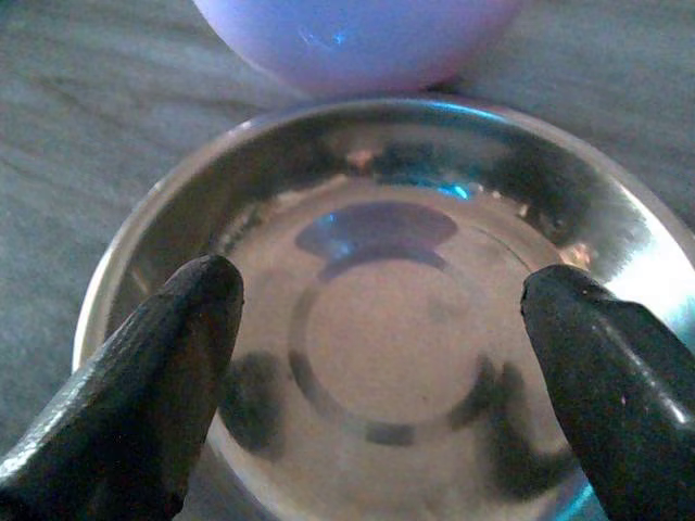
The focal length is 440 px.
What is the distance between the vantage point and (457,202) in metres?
0.15

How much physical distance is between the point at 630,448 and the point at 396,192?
104 millimetres

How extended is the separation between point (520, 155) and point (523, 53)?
3.49 inches

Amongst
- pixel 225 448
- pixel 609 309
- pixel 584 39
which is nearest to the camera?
pixel 609 309

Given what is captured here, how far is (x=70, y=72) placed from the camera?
0.674 ft

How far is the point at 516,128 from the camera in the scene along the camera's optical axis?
142 mm

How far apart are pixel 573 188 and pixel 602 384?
3.14 inches

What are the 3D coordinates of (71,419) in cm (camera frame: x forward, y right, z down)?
(5.5, -3.5, 2.1)

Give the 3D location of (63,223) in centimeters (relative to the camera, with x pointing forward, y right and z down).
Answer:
(15.1, -10.0, -1.1)

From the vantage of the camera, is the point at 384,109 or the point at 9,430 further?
the point at 384,109

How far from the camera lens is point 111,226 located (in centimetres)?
15.0

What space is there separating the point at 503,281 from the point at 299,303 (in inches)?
2.42

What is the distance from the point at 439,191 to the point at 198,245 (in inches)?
3.15

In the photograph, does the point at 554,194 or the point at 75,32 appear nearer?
the point at 554,194

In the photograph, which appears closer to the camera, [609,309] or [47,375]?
[609,309]

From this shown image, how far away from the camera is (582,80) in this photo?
0.624 feet

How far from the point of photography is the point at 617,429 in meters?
0.07

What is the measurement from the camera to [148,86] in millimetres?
197

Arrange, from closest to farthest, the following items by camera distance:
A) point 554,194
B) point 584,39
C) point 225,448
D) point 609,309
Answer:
1. point 609,309
2. point 225,448
3. point 554,194
4. point 584,39

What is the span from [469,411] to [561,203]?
6.9 cm

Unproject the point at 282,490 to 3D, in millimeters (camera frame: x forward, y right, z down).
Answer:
(101, -16, 54)

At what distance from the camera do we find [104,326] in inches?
4.17

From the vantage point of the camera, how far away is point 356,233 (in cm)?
14.7
